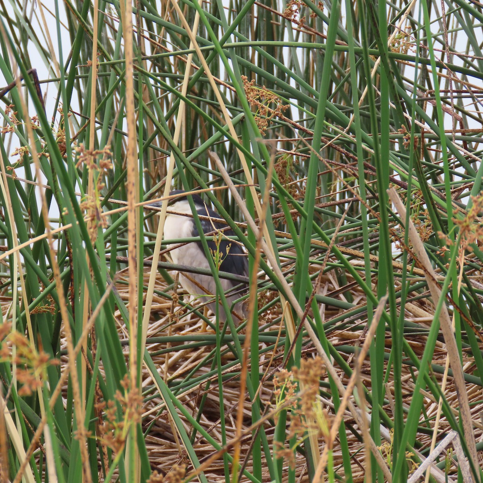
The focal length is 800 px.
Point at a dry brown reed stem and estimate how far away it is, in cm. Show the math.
Pixel: (166, 190)
Opposite edges: (144, 345), (197, 11)
Span in the image = √((197 - 144)² + (345 - 11)²) = 338 px
Real span ≈ 93.0 cm
Depth = focal length · real span / span in the image = 800 · 93.0 / 338 = 220.1 cm
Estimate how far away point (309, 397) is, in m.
1.463
